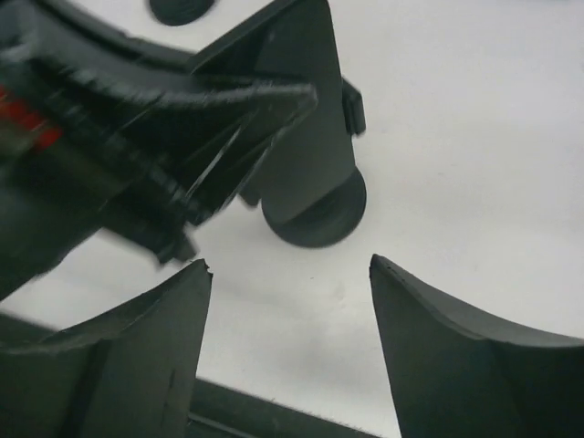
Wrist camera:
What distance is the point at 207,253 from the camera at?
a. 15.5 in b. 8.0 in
a
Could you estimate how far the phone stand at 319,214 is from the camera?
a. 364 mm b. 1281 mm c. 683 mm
a
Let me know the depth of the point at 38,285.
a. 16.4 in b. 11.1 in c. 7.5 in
a
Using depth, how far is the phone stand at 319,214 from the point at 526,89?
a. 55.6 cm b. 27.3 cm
b
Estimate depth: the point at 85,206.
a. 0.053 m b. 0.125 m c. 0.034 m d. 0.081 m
b
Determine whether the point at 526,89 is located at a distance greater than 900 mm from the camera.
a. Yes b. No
b
